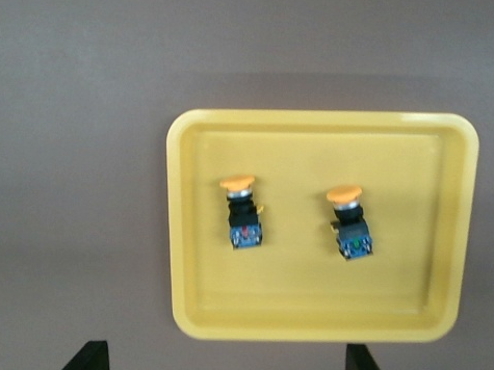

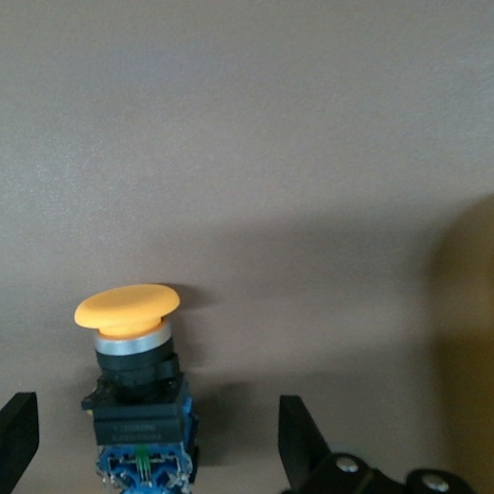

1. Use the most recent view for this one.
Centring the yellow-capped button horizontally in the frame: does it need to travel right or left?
right
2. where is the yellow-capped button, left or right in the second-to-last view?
right
